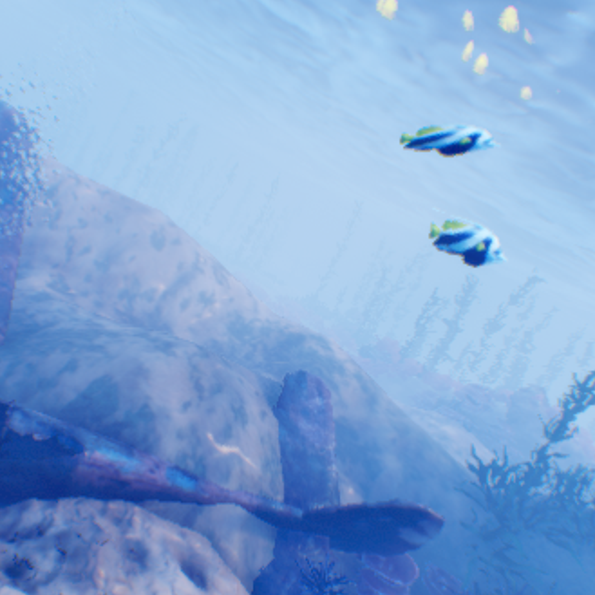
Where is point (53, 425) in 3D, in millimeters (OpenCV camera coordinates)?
(-2812, 1494, 6447)

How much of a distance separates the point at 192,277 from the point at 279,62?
1034 inches

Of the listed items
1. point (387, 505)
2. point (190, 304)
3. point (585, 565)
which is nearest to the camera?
point (387, 505)

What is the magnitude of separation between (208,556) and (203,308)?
6.61 m

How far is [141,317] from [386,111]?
83.8 feet

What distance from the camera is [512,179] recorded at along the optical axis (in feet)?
109

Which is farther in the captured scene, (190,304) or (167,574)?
(190,304)

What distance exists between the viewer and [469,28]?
18.2 meters

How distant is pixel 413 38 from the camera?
22.6m

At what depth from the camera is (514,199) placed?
37142 millimetres

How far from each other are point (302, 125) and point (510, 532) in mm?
44605

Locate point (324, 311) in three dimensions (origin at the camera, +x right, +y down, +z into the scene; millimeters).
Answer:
(1945, 1299, 43738)

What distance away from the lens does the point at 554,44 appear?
17820mm

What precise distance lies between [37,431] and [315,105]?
37910 mm

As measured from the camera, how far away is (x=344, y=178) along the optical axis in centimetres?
6777

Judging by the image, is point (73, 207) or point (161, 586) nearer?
point (161, 586)

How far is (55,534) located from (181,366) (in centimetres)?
310

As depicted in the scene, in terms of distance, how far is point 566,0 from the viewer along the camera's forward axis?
1560 centimetres

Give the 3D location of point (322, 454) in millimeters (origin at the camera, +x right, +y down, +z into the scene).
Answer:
(377, 2485, 8837)

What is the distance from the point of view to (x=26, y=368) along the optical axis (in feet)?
25.7

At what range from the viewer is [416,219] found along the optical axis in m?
69.4

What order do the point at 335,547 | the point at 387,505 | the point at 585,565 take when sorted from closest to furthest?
the point at 387,505 < the point at 335,547 < the point at 585,565

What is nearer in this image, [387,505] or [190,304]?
[387,505]
